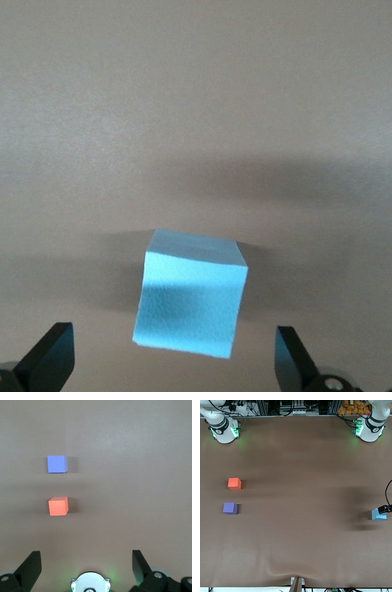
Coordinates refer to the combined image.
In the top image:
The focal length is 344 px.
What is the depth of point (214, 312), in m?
0.20
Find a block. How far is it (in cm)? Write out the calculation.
Position in the image: (191, 297)
Edges: (142, 286), (240, 301)
Size in pixels = √((240 - 142)² + (301 - 286)²) = 99 px
Real size ≈ 5.7 cm
Depth = focal length · real size / size in pixels = 344 · 5.7 / 99 = 19.8 cm
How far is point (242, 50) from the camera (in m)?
0.24
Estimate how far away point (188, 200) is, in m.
0.25
